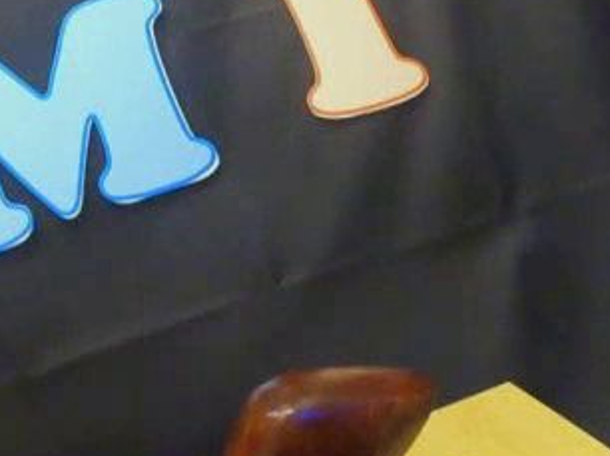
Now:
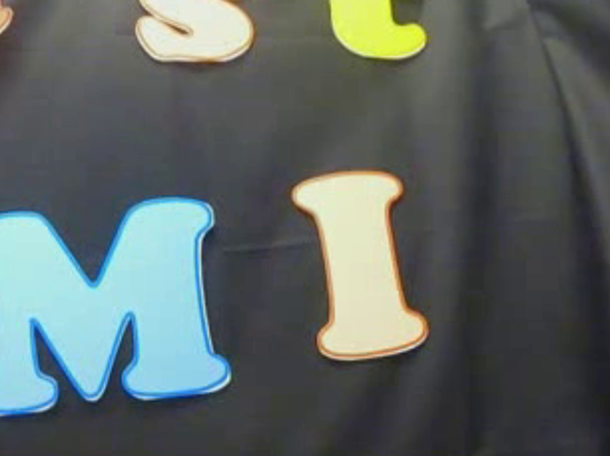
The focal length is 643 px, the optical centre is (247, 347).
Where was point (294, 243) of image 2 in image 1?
[256, 12]
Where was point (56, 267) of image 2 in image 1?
[1, 90]
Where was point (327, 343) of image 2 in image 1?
[319, 104]
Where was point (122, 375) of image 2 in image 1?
[98, 182]
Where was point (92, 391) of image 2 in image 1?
[69, 207]
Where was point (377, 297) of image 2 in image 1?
[364, 50]
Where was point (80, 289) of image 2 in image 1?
[31, 105]
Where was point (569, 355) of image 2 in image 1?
[591, 92]
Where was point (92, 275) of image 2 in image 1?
[41, 88]
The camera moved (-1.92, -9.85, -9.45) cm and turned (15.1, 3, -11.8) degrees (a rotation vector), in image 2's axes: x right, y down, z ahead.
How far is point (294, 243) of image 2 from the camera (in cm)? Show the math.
Match in image 1: (256, 12)
Lens distortion: too large to triangulate
Estimated depth ≈ 86.9 cm
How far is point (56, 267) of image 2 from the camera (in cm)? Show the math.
Match in image 1: (1, 90)
Lens distortion: too large to triangulate
Estimated depth ≈ 82.6 cm
